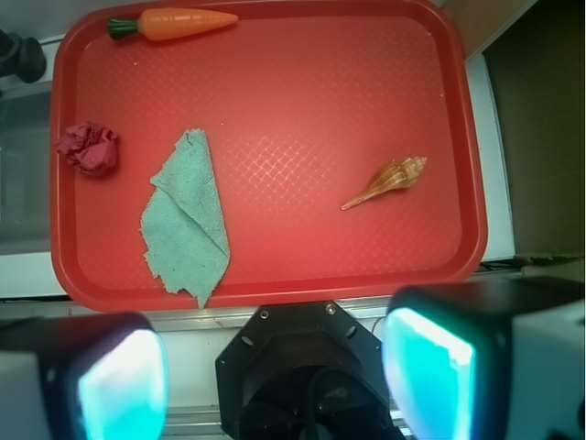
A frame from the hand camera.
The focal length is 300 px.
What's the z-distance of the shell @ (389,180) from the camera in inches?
Its depth is about 10.8 inches.
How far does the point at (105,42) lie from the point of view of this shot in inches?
Depth: 12.1 inches.
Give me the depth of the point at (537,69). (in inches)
Somewhere near 9.9 inches.
